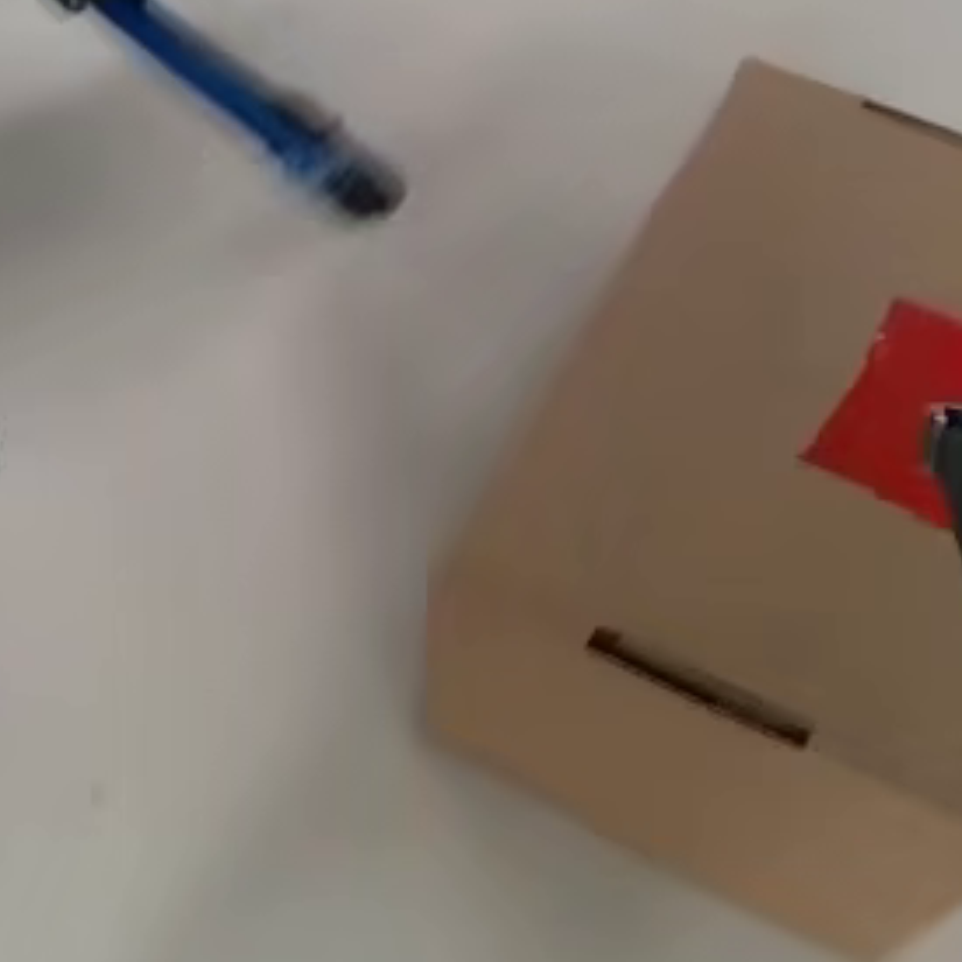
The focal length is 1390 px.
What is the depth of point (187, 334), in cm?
32.1
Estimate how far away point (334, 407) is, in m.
0.309
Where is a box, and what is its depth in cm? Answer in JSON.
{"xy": [809, 508], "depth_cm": 22.7}
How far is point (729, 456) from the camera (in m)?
0.233
